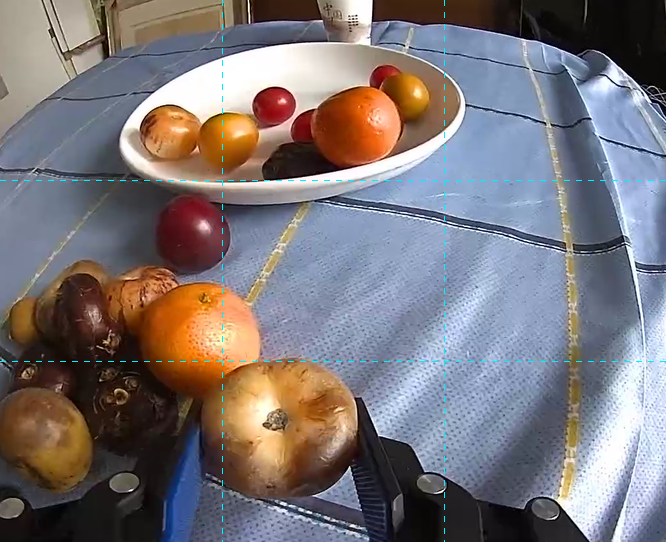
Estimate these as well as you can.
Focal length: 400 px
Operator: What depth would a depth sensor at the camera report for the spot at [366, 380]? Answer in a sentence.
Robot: In this image, the depth of the spot at [366, 380] is roughly 6 inches.
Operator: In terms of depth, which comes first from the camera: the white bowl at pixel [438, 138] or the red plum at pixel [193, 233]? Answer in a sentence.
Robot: Between the white bowl at pixel [438, 138] and the red plum at pixel [193, 233], the lens is nearest to the red plum.
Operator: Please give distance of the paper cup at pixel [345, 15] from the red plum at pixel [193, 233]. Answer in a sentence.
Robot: Measured in 3D, the distance from the paper cup at pixel [345, 15] to the red plum at pixel [193, 233] is 15 inches.
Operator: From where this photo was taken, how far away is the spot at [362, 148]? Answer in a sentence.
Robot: The distance between the camera and the spot at [362, 148] comes out to 7 inches.
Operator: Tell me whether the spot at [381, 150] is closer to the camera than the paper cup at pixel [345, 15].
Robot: Yes
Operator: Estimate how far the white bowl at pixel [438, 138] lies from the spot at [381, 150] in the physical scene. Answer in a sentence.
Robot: The white bowl at pixel [438, 138] lies at a distance from the spot at [381, 150] of about 2 inches.
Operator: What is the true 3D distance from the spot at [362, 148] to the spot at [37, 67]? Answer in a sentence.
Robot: The estimated distance from the spot at [37, 67] to the spot at [362, 148] is 62 inches.
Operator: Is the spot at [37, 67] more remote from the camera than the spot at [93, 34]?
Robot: No
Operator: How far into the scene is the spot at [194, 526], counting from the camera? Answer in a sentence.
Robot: In camera coordinates, the spot at [194, 526] has a depth of 5 inches.
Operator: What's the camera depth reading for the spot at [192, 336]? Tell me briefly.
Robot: The spot at [192, 336] is at a depth of 5 inches.
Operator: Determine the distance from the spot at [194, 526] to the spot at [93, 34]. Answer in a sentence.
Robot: Taking depth into account, the spot at [194, 526] and the spot at [93, 34] are 71 inches apart.
